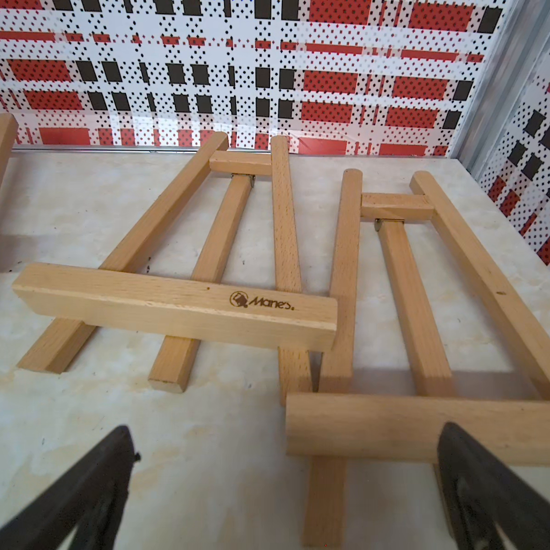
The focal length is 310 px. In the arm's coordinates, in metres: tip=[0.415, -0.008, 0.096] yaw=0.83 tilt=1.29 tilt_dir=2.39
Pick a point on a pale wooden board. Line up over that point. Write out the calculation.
Pale wooden board: at (359, 426)
Where the gripper would land: (270, 514)
Gap right in the picture ≈ 0.038 m
Gap up in the picture ≈ 0.022 m
Picture right, in the arm's axes = (cos(yaw), sin(yaw)) = (cos(0.83), sin(0.83)) = (0.675, 0.738)
Picture up, in the arm's axes = (-sin(yaw), cos(yaw)) = (-0.738, 0.675)
Move = gap right * picture right + gap up * picture up = 0.038 * (0.675, 0.738) + 0.022 * (-0.738, 0.675) = (0.009, 0.043) m
Target = tip + move = (0.415, -0.008) + (0.009, 0.043) = (0.424, 0.035) m
Length of the move = sqrt(0.009^2 + 0.043^2) = 0.044 m
Already lined up (within 0.02 m)? 0.044 >= 0.02, so no
